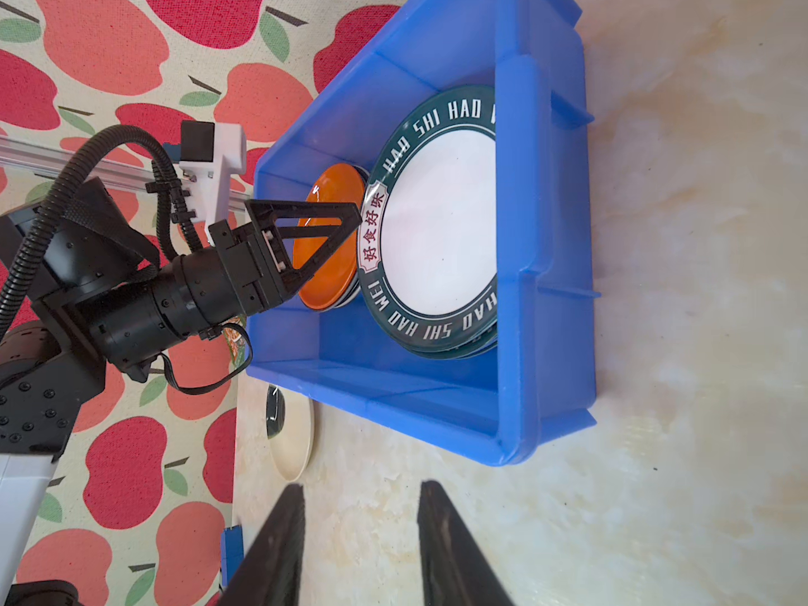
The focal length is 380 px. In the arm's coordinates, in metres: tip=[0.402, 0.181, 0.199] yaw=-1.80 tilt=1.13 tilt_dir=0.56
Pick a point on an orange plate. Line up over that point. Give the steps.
Orange plate: at (340, 184)
Spot straight below the gripper: (649, 437)
Offset right in the image: about -0.230 m
Offset up in the image: about 0.220 m
Image right, in the arm's axes = (cos(yaw), sin(yaw)) = (cos(-1.80), sin(-1.80)) = (-0.227, -0.974)
Image up, in the arm's axes = (-sin(yaw), cos(yaw)) = (0.974, -0.227)
Move = offset right * image right + offset up * image up = -0.230 * (-0.227, -0.974) + 0.220 * (0.974, -0.227) = (0.266, 0.174) m
New position = tip + move = (0.402, 0.181) + (0.266, 0.174) = (0.668, 0.355) m
Length of the move = sqrt(0.266^2 + 0.174^2) = 0.318 m
Lined up already (within 0.02 m)? 0.318 >= 0.02, so no
